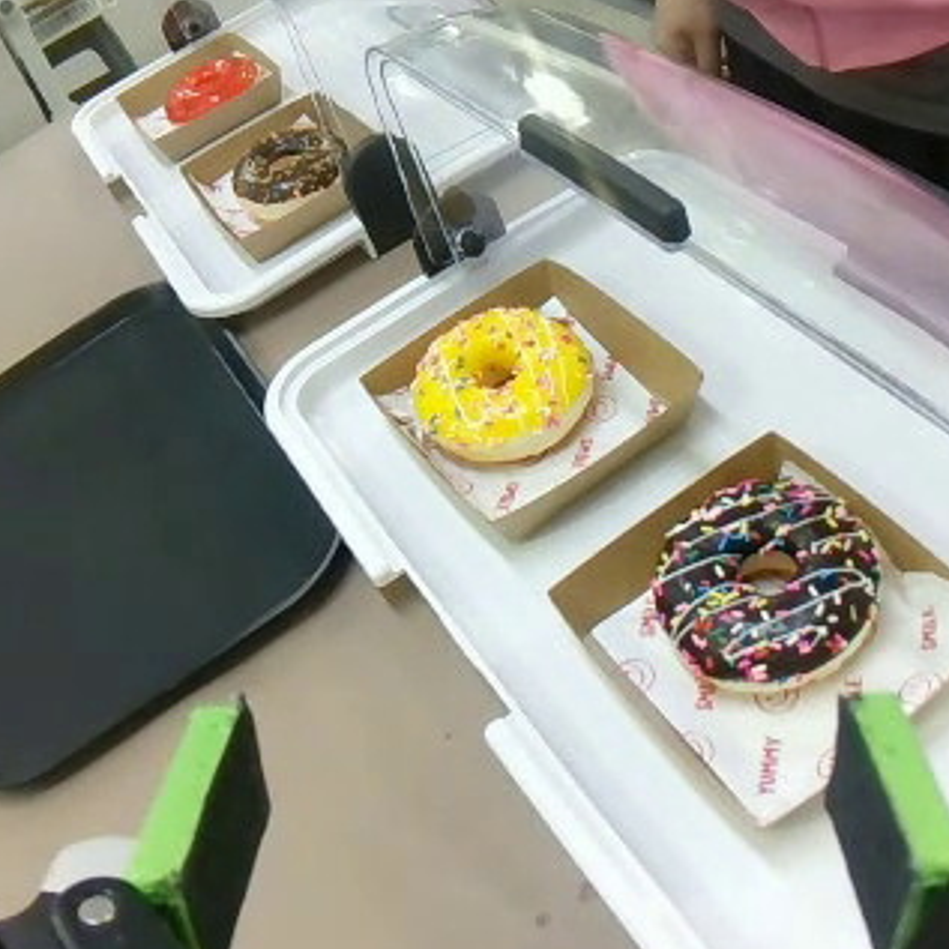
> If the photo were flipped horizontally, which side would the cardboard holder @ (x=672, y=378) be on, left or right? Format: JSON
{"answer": "left"}
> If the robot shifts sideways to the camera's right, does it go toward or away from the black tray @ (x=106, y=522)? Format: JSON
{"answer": "away from"}
